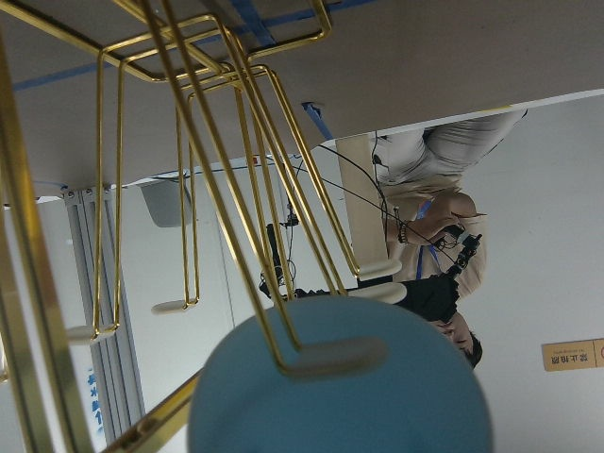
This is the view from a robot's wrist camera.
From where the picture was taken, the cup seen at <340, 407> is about 167 mm away.
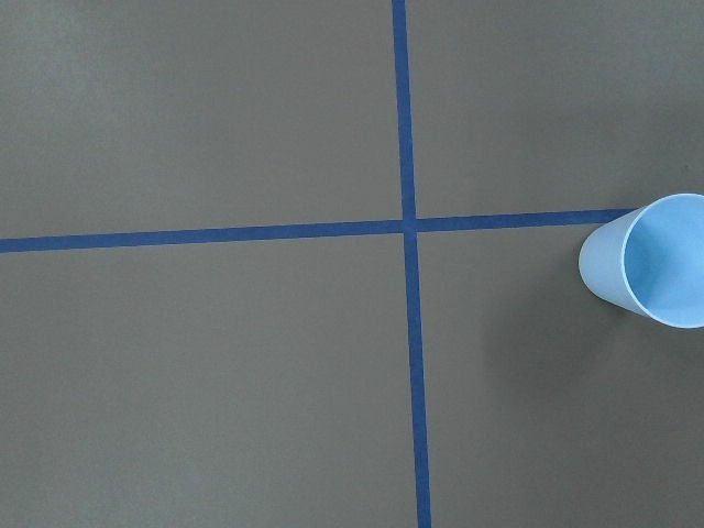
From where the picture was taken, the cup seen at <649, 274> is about 366 mm away.
